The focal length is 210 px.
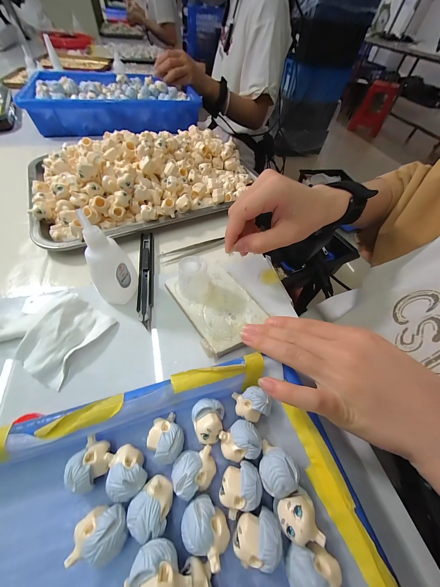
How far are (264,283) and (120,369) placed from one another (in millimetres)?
179

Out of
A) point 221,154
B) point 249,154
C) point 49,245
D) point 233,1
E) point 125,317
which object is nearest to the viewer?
point 125,317

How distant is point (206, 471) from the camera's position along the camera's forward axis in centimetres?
13.3

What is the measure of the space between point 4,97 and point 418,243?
3.133ft

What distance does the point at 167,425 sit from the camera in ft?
0.48

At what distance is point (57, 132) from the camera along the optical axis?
446 mm

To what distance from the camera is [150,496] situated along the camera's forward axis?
123mm

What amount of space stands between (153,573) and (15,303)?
24.4cm

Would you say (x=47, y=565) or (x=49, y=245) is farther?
(x=49, y=245)

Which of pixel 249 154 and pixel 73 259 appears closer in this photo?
pixel 73 259

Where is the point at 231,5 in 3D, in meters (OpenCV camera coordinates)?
(0.032, -0.842, 0.606)

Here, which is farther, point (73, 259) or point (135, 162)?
point (135, 162)

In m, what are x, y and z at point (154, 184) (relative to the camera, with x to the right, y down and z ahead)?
(-0.094, -0.156, 0.297)

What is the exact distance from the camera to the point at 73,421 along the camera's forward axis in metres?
0.14

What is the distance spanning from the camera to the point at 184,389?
153 millimetres

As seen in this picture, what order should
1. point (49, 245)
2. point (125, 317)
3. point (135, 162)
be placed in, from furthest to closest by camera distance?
point (135, 162), point (49, 245), point (125, 317)

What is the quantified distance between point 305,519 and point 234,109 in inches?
35.06

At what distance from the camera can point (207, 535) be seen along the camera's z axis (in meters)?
0.12

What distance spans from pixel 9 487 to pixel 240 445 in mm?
153

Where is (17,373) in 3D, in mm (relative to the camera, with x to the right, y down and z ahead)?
(-174, 69, 178)

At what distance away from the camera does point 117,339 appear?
0.20 meters

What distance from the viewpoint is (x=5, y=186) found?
45.6 cm

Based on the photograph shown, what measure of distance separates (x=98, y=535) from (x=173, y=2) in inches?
85.67
